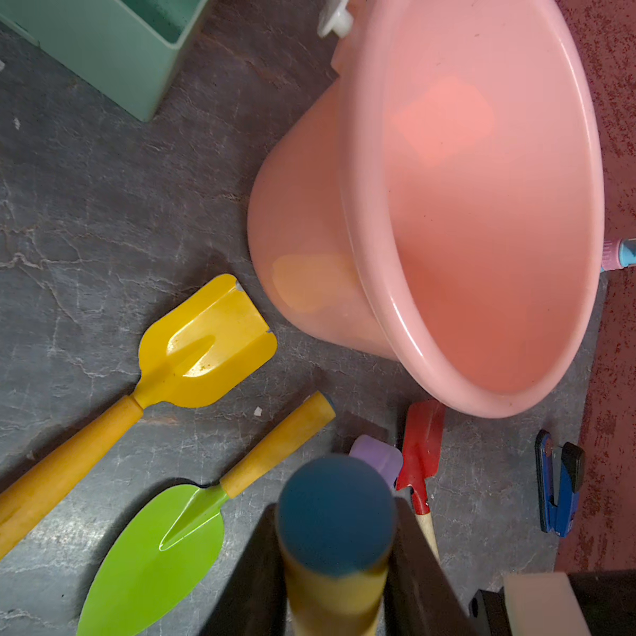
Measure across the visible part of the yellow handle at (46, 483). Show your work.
Actual span ≈ 2.3 cm
Edge pixels: (32, 467), (60, 500)
Span in the image = √((60 − 32)² + (500 − 467)²) = 43 px
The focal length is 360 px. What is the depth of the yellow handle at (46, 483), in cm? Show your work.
Depth = focal length × actual span / span in the image = 360 × 2.3 / 43 = 19.3 cm
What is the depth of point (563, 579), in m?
0.120
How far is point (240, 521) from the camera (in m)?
0.292
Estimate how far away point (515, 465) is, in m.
0.540
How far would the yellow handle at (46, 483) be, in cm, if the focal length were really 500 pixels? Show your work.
Depth = focal length × actual span / span in the image = 500 × 2.3 / 43 = 26.7 cm
